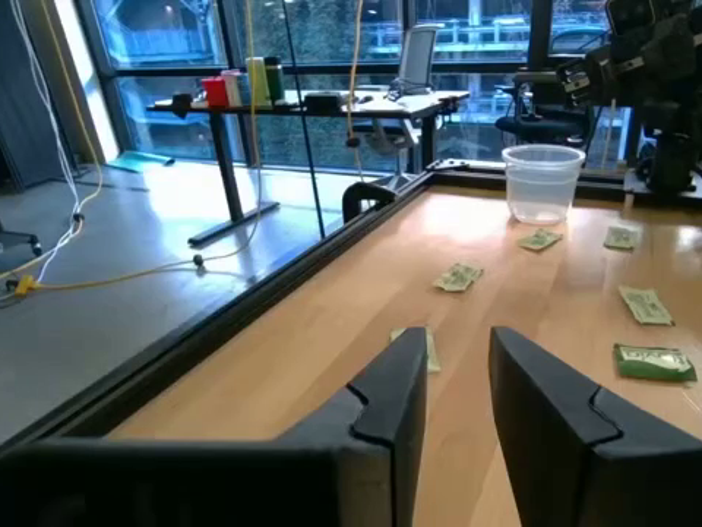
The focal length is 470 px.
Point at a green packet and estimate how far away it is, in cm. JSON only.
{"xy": [644, 363], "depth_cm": 35.6}
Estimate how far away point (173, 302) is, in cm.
232.2
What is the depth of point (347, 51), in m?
3.23
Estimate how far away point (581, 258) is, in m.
0.53
